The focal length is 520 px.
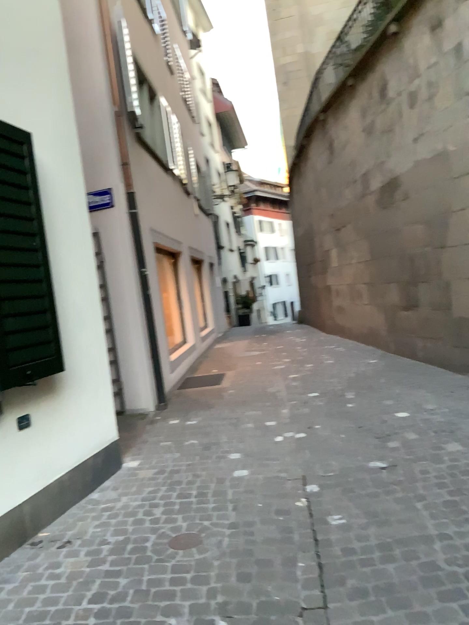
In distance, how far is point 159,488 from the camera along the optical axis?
3.56m

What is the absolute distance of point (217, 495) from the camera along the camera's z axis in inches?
132

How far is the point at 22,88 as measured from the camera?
339cm

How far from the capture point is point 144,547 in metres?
2.76

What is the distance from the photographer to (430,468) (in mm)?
3324

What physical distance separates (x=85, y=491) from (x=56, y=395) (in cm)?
71

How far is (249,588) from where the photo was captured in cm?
234

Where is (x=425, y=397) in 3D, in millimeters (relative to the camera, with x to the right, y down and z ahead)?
(1758, 847, 4797)

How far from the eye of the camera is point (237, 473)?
3.70 m

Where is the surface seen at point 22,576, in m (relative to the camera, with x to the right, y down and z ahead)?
(-1.03, 1.32, 2.56)

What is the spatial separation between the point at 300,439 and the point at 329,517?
1361 mm

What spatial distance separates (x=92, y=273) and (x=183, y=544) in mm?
2153

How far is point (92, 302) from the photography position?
13.2ft

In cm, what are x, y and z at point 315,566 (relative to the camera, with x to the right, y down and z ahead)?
(39, 123, 247)

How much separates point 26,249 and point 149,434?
2.32m

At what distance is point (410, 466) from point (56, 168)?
3148 mm

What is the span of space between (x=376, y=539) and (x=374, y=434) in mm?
1537

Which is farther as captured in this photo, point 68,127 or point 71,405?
point 68,127

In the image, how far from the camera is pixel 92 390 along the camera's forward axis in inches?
152
